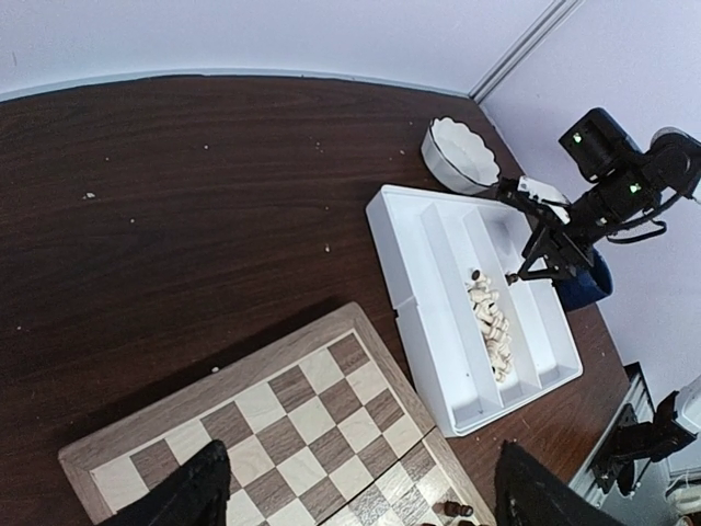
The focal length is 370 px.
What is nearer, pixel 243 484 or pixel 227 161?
pixel 243 484

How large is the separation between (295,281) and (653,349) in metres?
0.725

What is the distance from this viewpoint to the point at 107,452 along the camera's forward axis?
19.5 cm

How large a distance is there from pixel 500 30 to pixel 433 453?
74.3cm

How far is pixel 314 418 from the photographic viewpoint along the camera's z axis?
27.8 centimetres

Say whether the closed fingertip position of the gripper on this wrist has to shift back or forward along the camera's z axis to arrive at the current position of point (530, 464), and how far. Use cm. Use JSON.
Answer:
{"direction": "back", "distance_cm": 1.7}

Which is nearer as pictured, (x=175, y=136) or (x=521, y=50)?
(x=175, y=136)

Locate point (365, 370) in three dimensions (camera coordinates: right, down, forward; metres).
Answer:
(0.005, 0.085, 0.316)

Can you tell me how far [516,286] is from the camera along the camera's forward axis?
505 millimetres

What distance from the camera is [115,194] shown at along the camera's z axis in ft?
0.974

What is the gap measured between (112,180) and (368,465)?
0.357 metres

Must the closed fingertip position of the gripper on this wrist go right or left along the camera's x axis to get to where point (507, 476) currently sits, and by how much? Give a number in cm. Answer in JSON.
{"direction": "right", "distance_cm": 3.8}

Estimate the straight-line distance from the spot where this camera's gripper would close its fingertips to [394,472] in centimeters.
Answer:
22.7

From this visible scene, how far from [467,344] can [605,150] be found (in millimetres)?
267

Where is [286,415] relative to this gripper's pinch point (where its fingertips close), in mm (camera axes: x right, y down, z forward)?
(-58, 57, 175)

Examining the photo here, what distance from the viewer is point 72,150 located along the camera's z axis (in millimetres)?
289

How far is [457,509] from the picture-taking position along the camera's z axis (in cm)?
27.9

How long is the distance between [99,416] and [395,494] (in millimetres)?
251

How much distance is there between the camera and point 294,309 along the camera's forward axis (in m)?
0.338

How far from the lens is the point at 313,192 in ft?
1.341

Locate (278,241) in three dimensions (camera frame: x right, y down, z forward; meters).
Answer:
(-0.081, -0.033, 0.362)

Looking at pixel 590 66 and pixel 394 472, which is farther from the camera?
pixel 590 66

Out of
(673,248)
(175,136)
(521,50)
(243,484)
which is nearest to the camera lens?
(243,484)

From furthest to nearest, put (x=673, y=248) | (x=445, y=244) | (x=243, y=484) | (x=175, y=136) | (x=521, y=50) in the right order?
(x=521, y=50), (x=673, y=248), (x=445, y=244), (x=175, y=136), (x=243, y=484)

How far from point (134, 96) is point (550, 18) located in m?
0.774

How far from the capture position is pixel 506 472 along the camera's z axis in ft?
0.275

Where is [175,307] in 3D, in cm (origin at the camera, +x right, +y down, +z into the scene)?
(-15.7, 2.8, 28.6)
